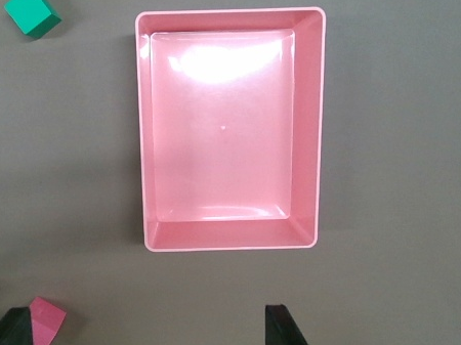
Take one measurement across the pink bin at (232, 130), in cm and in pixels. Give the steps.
Real span ≈ 32.3 cm
Opposite edges: (230, 10), (236, 249)
Apparent span = √((236 - 230)² + (249 - 10)²) = 239 px
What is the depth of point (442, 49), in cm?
59.2
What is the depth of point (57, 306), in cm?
68.8
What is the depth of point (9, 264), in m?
0.674
